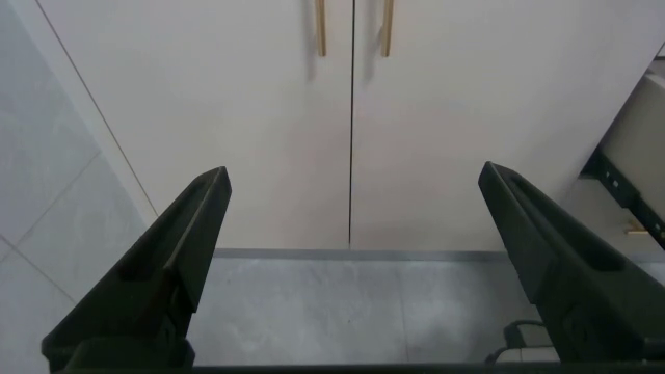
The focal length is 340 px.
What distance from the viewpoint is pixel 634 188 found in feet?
1.606

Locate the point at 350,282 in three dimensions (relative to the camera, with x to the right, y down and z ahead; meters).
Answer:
(0.048, 0.215, 0.792)

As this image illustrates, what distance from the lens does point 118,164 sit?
1.869 feet

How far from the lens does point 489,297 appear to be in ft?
2.493

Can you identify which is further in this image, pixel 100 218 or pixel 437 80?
pixel 100 218

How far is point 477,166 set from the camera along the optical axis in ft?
1.850

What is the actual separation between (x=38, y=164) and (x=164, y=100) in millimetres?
187

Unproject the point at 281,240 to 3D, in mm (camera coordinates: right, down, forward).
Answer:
(-103, 105, 709)

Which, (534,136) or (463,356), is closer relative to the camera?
(534,136)

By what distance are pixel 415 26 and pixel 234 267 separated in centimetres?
65.4

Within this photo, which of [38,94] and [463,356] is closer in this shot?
[38,94]

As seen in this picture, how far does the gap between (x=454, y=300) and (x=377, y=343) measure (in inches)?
7.96

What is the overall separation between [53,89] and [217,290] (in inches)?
19.54

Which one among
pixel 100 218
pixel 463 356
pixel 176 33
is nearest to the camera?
pixel 176 33

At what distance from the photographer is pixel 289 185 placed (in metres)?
0.599

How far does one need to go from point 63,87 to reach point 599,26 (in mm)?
709

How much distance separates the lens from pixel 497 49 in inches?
16.79

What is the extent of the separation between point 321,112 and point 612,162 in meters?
0.467

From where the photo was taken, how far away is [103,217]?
57.0cm

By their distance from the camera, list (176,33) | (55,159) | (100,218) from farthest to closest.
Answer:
(100,218) → (55,159) → (176,33)

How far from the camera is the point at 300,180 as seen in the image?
58.8 centimetres

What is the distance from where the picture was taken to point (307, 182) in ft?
1.943

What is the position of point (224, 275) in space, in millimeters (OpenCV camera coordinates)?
(-249, 203, 802)
